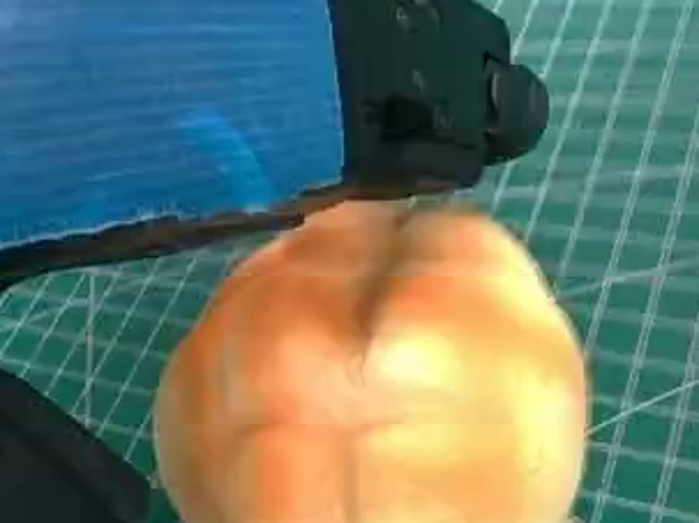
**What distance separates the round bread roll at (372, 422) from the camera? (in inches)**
About 5.0 in

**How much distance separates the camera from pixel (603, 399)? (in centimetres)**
About 17.2 cm

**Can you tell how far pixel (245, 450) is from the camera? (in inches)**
About 5.2 in

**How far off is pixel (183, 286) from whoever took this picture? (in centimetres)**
About 22.3 cm

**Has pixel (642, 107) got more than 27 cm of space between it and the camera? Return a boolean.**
False

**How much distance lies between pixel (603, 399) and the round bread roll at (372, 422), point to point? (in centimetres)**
About 6.3 cm

